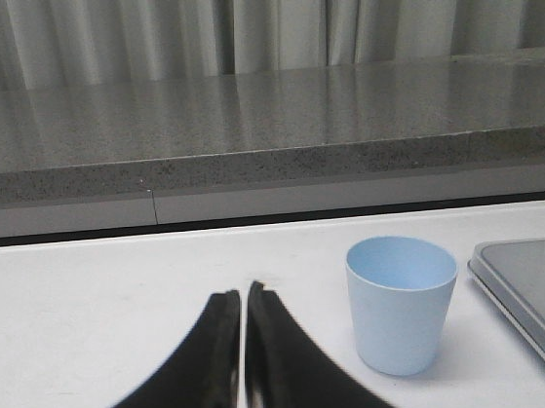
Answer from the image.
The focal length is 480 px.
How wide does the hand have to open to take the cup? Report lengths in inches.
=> Looks like 2.5 inches.
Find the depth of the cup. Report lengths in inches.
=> It's about 15.0 inches away.
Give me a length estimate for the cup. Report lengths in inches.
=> Around 4.0 inches long.
